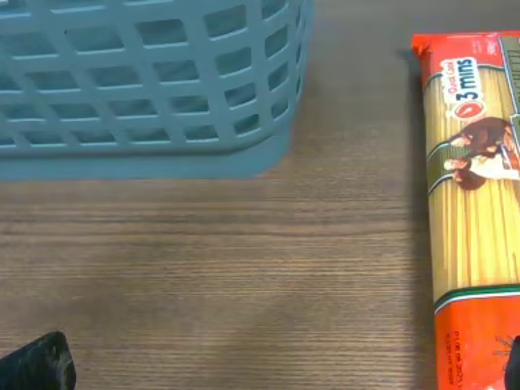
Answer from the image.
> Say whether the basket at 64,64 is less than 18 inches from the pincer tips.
yes
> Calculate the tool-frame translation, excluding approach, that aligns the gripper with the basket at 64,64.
4.7 inches to the left; 1.5 inches up
